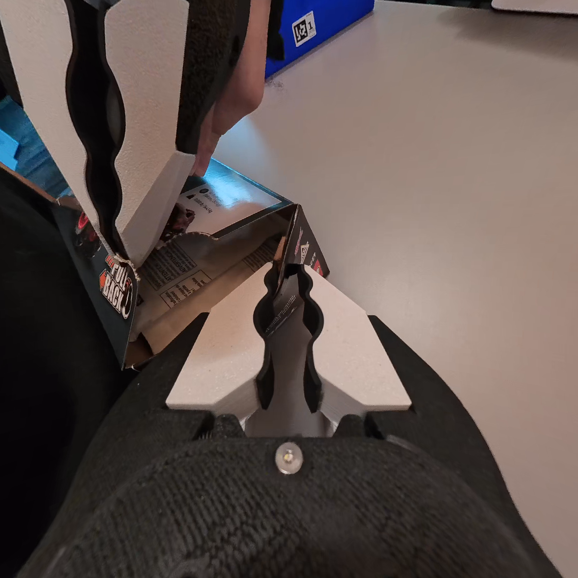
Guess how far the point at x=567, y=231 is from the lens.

approx. 6.7 inches

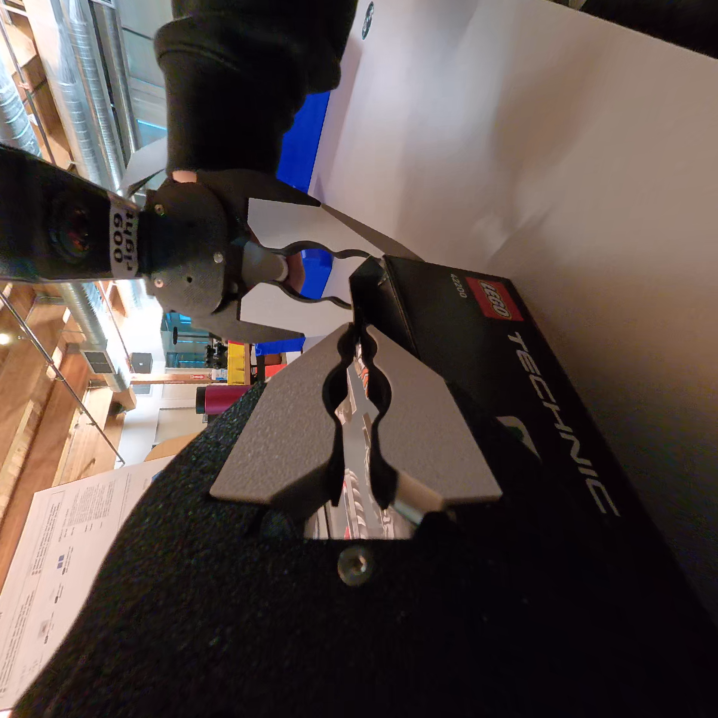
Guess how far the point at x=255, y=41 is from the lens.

approx. 7.4 inches

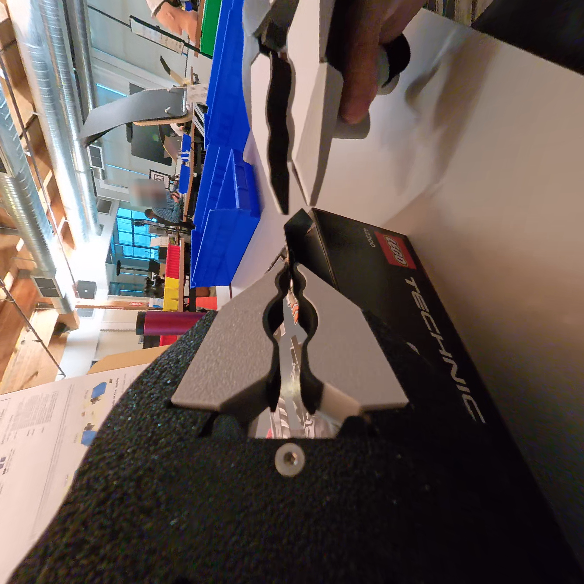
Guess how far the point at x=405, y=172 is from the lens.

approx. 7.9 inches

